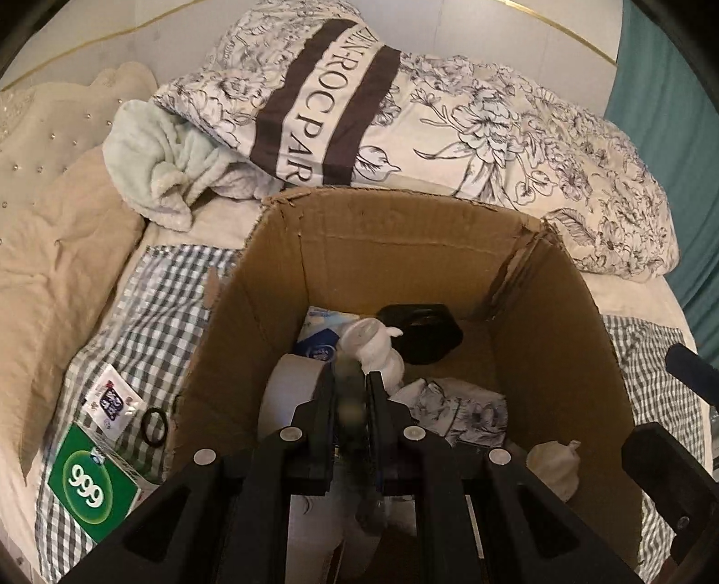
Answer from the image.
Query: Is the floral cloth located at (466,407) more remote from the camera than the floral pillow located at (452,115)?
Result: no
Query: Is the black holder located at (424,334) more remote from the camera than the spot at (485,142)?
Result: no
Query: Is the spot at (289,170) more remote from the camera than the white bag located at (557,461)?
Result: yes
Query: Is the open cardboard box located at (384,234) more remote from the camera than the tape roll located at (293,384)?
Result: yes
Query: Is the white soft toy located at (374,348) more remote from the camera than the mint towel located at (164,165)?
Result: no
